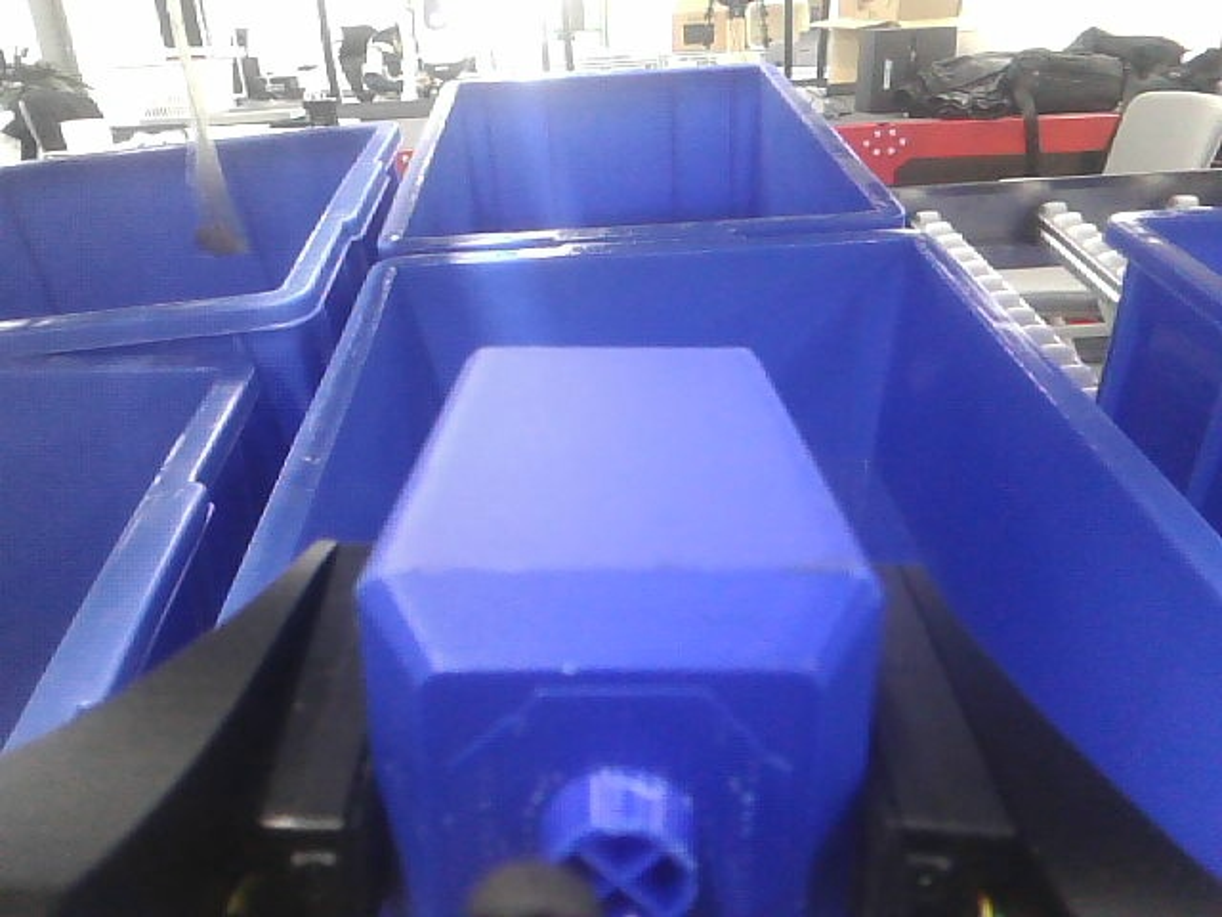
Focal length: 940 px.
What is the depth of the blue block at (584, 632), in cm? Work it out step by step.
Actual size ≈ 4.0 cm
Edge pixels: (365, 632), (877, 632)
Size in pixels = 877 - 365 = 512 px
Distance from the camera = focal length · actual size / size in pixels = 940 · 4.0 / 512 = 7.3 cm
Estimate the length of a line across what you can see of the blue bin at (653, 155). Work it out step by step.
Actual size ≈ 34.7 cm
Edge pixels: (406, 170), (845, 144)
Size in pixels = √((845 - 406)² + (170 - 144)²) = 440 px
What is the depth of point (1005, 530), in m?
0.469
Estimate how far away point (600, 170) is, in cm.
101.1
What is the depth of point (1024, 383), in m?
0.450
